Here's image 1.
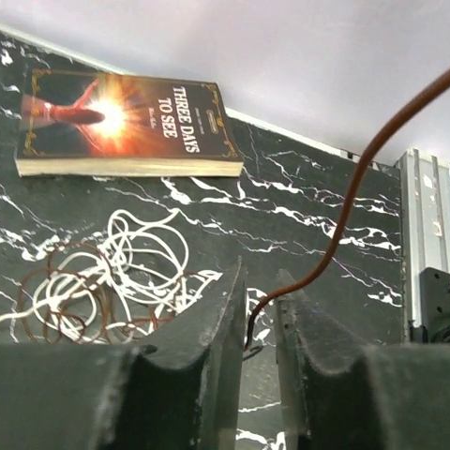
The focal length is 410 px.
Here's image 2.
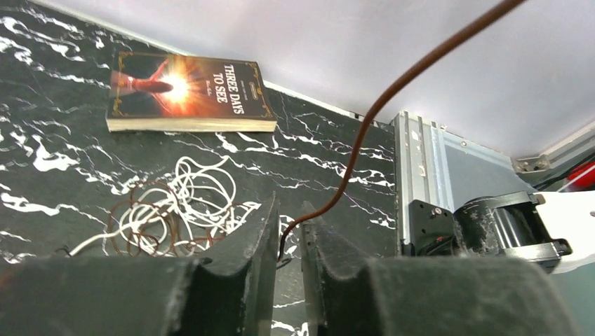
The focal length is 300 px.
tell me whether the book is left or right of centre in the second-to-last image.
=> left
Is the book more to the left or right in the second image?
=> left
